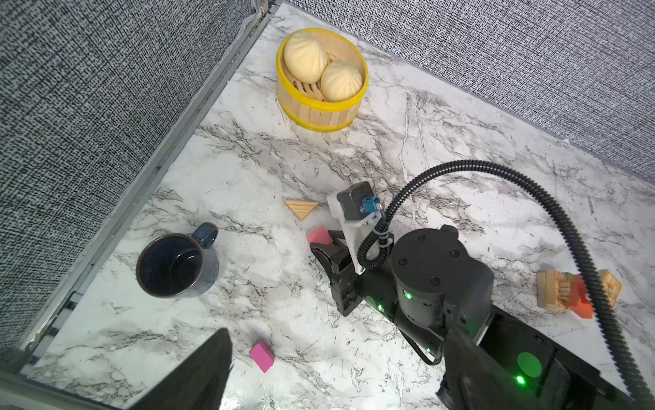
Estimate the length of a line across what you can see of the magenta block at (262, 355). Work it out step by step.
Actual size ~ 3.2 cm
Edges: (254, 345), (271, 366)
Size in the image = sqrt((271 - 254)**2 + (366 - 345)**2) = 27 px
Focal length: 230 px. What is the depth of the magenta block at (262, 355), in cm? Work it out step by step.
Depth = focal length * actual size / size in the image = 230 * 3.2 / 27 = 27.3 cm
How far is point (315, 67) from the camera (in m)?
0.39
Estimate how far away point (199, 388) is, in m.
0.08
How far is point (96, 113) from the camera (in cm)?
29.5
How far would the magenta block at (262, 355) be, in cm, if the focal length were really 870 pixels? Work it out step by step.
Depth = focal length * actual size / size in the image = 870 * 3.2 / 27 = 103.1 cm
